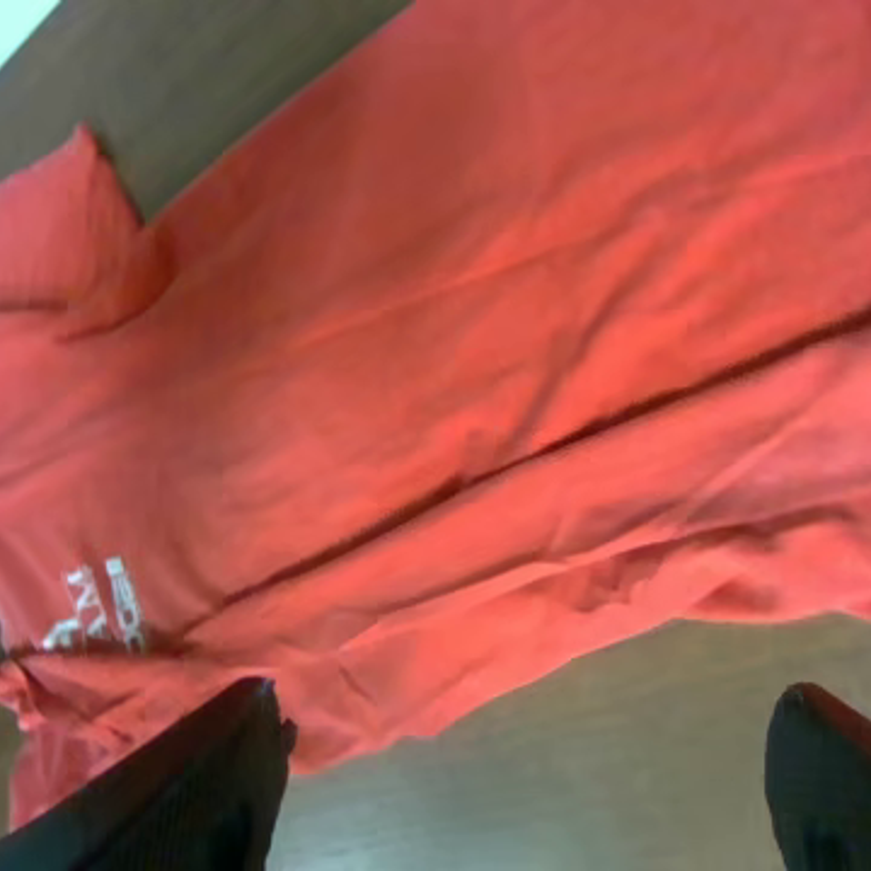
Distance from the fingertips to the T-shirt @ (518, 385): 292 mm.
